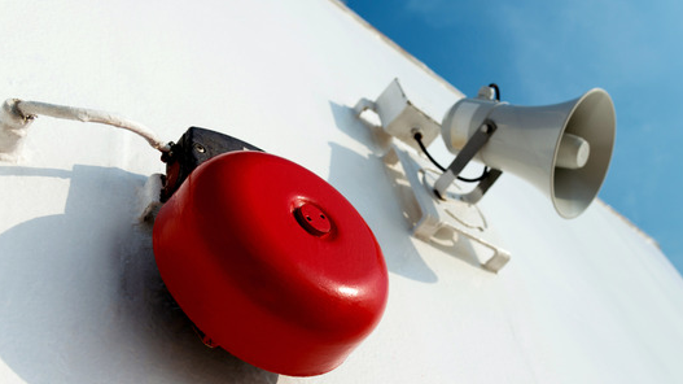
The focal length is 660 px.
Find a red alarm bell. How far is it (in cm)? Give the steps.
Position in the image: (266, 258)
Edge pixels: (170, 160), (354, 347)
Size in pixels = √((354 - 170)² + (347 - 160)²) = 262 px
Actual size ≈ 18.4 cm
Distance = focal length × actual size / size in pixels = 660 × 18.4 / 262 = 46.4 cm
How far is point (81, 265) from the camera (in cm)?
50.4
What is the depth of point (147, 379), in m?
0.473
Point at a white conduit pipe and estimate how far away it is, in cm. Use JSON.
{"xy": [23, 114], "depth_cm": 50.2}
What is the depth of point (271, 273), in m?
0.444
